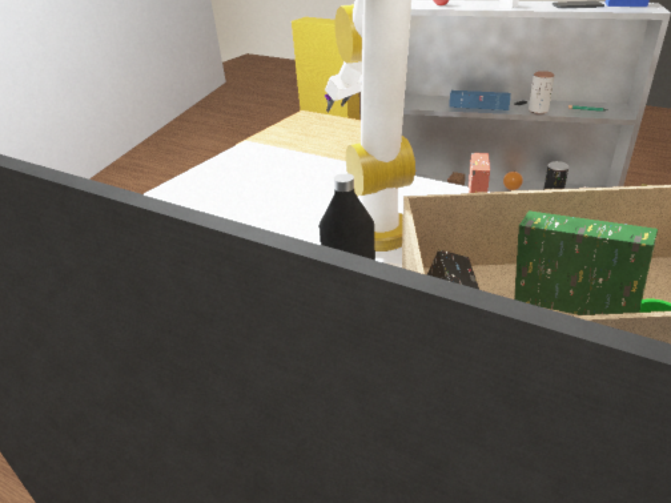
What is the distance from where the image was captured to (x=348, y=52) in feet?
3.894

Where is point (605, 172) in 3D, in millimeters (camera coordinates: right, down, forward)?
(1018, -296, 2006)

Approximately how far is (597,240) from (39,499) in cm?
147.1

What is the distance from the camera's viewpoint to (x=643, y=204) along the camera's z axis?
1.062 metres

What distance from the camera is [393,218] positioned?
48.02 inches

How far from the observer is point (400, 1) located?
37.17 inches

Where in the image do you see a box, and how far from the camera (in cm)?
(582, 264), 87.7 cm

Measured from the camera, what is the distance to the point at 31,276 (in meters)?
0.723

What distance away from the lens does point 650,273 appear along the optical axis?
42.63 inches

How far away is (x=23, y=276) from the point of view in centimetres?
73.6

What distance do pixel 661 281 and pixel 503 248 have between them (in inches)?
12.68

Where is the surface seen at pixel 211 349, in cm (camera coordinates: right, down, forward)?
(-12.9, 10.4, 57.9)

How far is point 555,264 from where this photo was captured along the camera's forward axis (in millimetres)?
904
